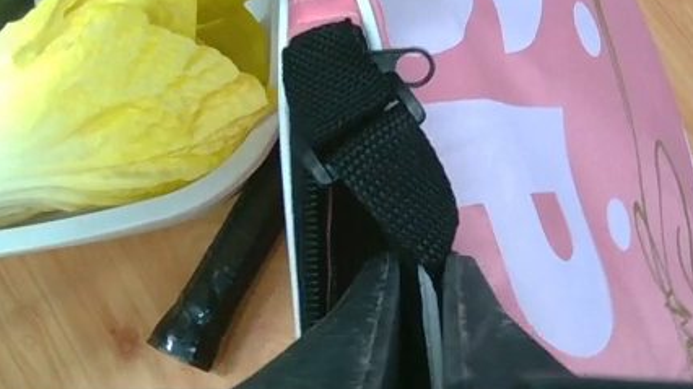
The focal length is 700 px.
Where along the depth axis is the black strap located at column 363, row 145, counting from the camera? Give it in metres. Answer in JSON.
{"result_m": 0.137}

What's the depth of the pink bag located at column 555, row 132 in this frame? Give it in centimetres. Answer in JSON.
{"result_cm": 21.5}

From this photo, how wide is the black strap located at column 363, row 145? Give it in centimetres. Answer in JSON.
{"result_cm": 2.3}

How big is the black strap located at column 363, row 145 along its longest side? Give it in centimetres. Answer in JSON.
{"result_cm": 5.3}

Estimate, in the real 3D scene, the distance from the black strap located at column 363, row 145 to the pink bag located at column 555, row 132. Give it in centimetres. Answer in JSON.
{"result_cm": 9.4}

